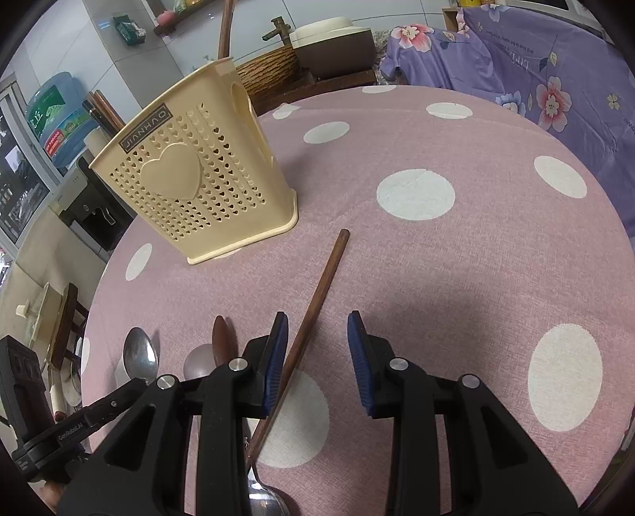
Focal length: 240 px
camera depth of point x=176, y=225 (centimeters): 20.0
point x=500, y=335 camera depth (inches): 4.3
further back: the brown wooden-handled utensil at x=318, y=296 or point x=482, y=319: brown wooden-handled utensil at x=318, y=296
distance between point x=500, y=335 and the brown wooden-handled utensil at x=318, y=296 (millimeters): 123
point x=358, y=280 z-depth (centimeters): 16.6
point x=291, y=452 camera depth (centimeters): 10.9
